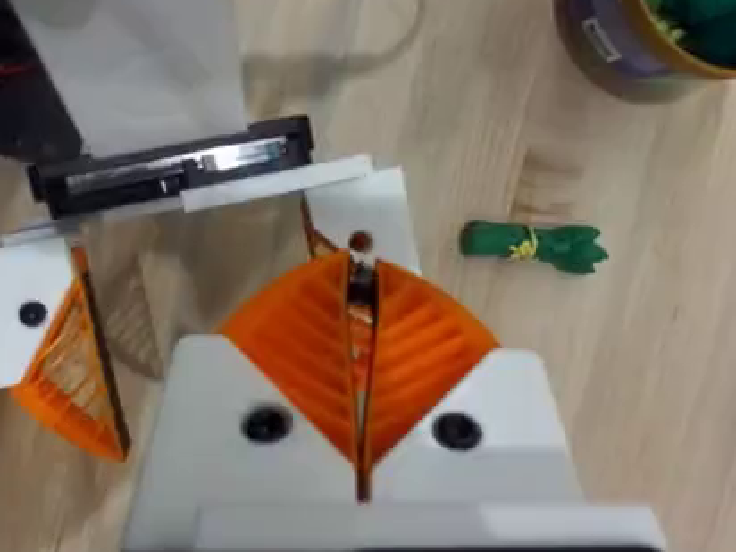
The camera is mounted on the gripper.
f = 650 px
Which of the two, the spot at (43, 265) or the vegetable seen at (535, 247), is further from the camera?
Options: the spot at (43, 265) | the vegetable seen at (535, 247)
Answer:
the vegetable seen at (535, 247)
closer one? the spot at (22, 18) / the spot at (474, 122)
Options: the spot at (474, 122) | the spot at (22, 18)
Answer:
the spot at (22, 18)
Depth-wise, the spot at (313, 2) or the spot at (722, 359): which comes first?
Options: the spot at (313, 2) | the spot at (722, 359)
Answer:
the spot at (313, 2)
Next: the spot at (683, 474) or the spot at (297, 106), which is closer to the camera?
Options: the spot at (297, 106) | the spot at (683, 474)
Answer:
the spot at (297, 106)
